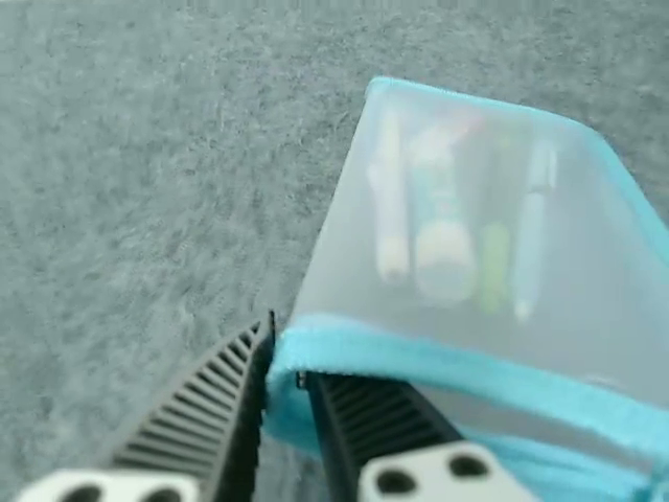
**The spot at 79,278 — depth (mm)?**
206

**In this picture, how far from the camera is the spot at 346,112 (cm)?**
24.6

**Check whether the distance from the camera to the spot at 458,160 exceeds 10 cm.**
Yes

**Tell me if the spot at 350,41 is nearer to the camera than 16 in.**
Yes

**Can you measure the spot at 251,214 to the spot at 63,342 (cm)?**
9.3

